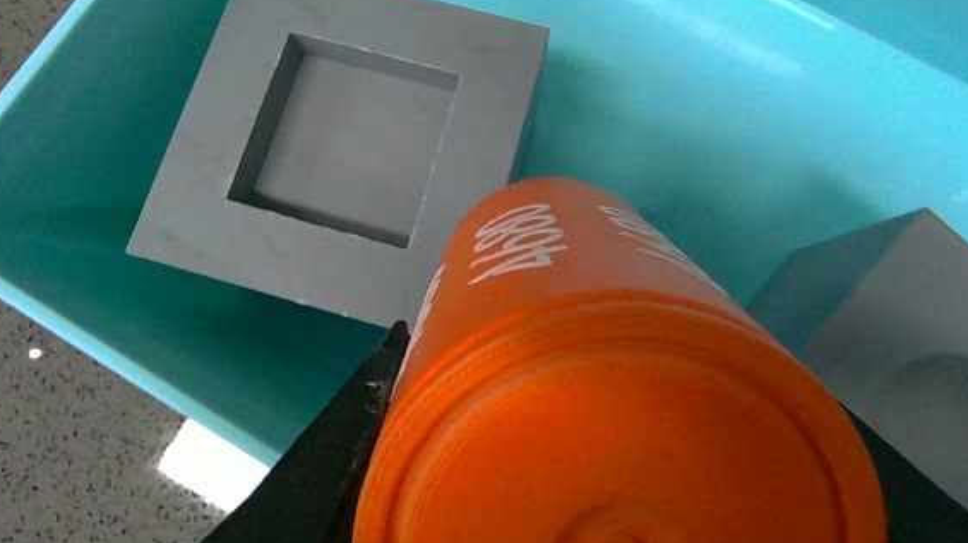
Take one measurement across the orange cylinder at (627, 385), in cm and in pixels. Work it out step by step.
True size ≈ 3.9 cm
Endpoints: (396, 385), (821, 385)
Size in the image = 821 − 396 = 425 px
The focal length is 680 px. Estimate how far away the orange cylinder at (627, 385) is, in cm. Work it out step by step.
Distance from the camera = focal length × true size ÷ size in the image = 680 × 3.9 ÷ 425 = 6.2 cm
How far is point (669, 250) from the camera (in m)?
0.09
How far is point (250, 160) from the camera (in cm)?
17.9
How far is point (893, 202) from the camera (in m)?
0.25
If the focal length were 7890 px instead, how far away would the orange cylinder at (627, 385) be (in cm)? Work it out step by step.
Distance from the camera = focal length × true size ÷ size in the image = 7890 × 3.9 ÷ 425 = 72.4 cm
